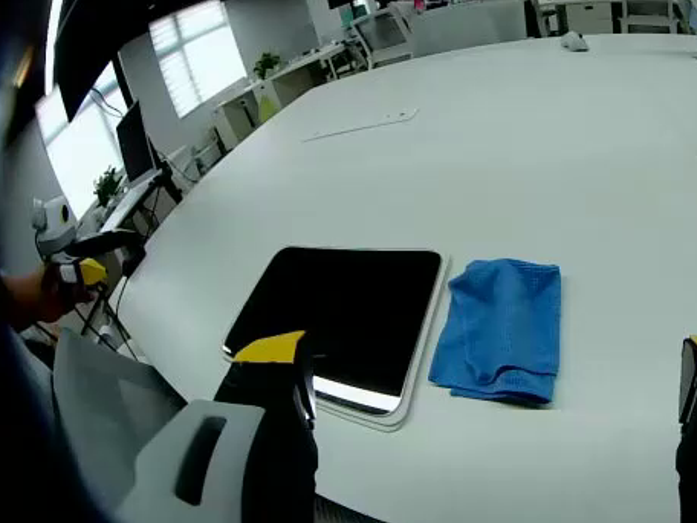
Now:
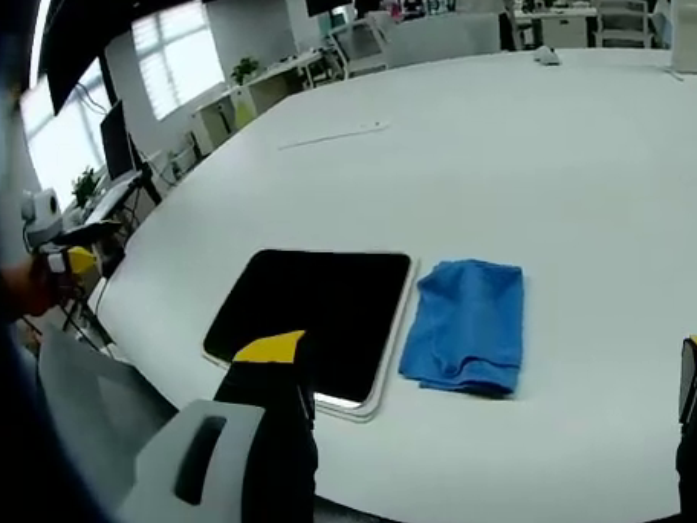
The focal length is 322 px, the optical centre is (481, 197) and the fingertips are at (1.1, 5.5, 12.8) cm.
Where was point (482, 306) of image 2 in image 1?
[518, 309]
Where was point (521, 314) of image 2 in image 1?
[559, 317]
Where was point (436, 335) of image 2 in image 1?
[469, 340]
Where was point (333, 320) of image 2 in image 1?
[360, 321]
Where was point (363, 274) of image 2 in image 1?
[390, 273]
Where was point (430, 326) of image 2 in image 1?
[462, 330]
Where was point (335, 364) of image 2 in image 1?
[361, 369]
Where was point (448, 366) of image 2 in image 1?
[482, 373]
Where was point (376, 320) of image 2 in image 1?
[406, 322]
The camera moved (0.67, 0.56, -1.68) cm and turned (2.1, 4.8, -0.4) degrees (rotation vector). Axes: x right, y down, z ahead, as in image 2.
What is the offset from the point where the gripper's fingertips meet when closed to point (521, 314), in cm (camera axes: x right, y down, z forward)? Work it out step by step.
Same point in image 1: (559, 317)
Lens distortion: too large to triangulate
Depth by eye ≈ 23.3 cm
Right of the camera ≈ 3.1 cm
Down from the camera ≈ 8.9 cm
From the fingertips = (right, down, depth) - fingertips = (3.1, 8.9, 23.3) - (1.1, 5.5, 12.8) = (2.0, 3.4, 10.5) cm
Between the fingers? no
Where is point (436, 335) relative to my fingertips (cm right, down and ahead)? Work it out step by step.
Same point in image 1: (469, 340)
Lens distortion: small
Corrected for the turn = (469, 340) rotated by (-2.1, -4.8, 0.4) degrees = (440, 355)
Parallax in y = 355 - 335 = 20 px
Pixels from centre = 355 - 197 = 158 px
Depth = (focal length · move down - pixels from centre · move ahead) / parallax = (322 · 0.56 - 158 · (-1.68)) / 20 = (180.32 - (-265.44)) / 20 = 445.76 / 20 = 22.3 cm
Right of the camera ≈ -3.4 cm
Down from the camera ≈ 10.3 cm
From the fingertips = (right, down, depth) - fingertips = (-3.4, 10.3, 22.3) - (1.1, 5.5, 12.8) = (-4.5, 4.8, 9.5) cm
Between the fingers? no
